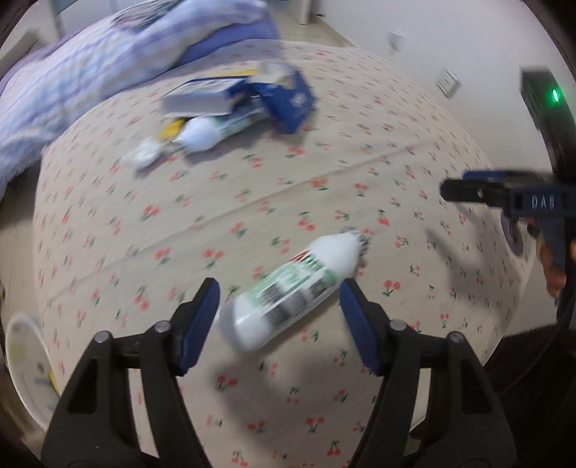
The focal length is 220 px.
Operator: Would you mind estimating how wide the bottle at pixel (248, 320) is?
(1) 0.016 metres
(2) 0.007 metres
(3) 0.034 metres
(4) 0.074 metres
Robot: (3)
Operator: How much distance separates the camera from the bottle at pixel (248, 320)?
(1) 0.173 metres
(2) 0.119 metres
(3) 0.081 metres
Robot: (2)
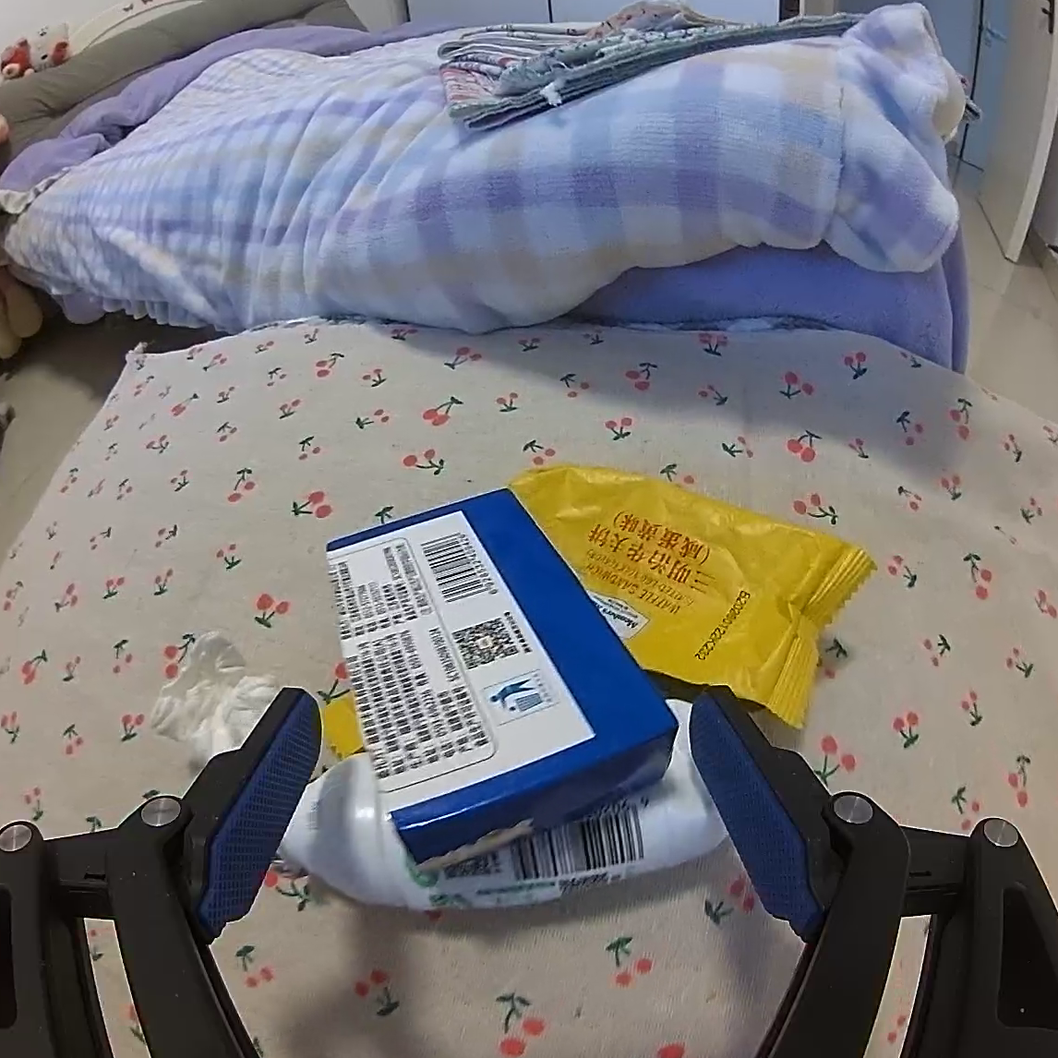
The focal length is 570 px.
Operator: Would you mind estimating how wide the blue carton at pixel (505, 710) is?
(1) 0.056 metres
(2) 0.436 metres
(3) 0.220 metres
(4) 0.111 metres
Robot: (1)
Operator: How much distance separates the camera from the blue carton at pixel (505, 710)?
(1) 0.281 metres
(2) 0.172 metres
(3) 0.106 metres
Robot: (3)
